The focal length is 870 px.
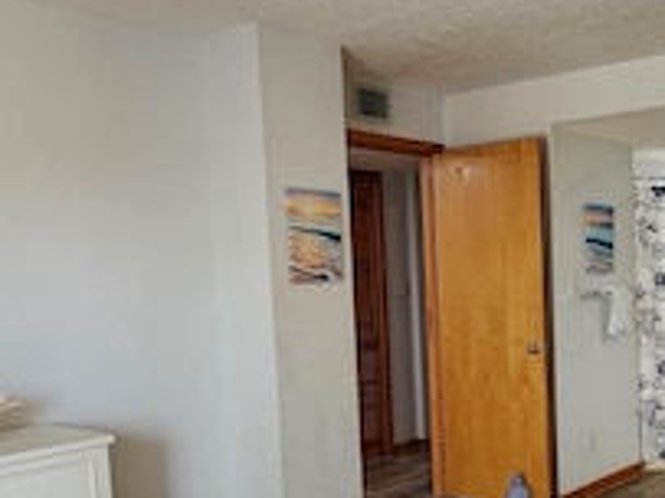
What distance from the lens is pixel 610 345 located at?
16.6 feet

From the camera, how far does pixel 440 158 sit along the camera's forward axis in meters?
4.98

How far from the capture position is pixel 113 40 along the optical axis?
12.4 ft

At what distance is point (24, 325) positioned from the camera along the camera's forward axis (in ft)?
11.3

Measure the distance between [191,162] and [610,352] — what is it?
2.68 metres

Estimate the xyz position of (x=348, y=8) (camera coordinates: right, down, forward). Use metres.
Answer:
(0.10, -0.90, 3.51)

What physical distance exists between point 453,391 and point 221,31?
7.63ft

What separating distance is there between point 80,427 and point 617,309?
9.96 ft

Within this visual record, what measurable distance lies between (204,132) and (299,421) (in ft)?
4.25

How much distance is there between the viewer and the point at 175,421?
3.81 metres

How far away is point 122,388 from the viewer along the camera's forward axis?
3669mm

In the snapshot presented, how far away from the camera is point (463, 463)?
4.95 meters

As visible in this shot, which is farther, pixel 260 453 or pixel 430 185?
pixel 430 185

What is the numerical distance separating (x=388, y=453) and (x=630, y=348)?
2099 mm

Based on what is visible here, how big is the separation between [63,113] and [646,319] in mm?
3585

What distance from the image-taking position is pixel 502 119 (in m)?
4.82

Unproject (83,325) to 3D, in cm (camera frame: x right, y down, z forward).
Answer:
(-92, 32, 359)

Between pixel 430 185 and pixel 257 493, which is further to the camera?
pixel 430 185

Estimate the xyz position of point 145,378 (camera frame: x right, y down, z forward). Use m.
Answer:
(-0.73, 0.55, 3.74)

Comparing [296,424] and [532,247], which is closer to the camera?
[296,424]

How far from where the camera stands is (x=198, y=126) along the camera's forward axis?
3.99m
